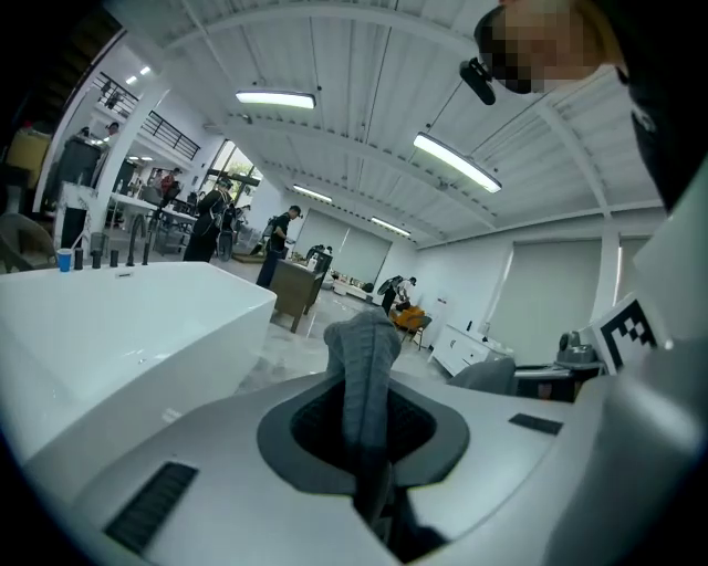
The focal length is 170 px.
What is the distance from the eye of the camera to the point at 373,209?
4.148m

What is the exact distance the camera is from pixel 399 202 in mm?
3657

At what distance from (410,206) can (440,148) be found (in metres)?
2.280

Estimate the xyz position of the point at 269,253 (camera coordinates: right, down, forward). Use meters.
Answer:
(-1.528, -0.561, 2.691)

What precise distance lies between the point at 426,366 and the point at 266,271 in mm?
3126

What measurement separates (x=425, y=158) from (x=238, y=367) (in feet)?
10.221

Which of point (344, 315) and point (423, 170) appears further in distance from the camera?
point (344, 315)

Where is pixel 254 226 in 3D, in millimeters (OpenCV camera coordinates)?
(-3185, -1869, 4584)

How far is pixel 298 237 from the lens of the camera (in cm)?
472.3

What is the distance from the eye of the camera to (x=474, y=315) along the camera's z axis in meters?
2.588

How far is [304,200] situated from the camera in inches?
178.02

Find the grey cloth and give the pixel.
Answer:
(363, 365)

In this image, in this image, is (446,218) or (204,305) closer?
(204,305)

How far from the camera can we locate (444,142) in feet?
5.105

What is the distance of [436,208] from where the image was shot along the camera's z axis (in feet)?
10.457

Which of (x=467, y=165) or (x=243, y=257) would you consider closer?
(x=467, y=165)

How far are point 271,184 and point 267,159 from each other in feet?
2.657

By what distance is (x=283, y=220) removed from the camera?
8.799ft
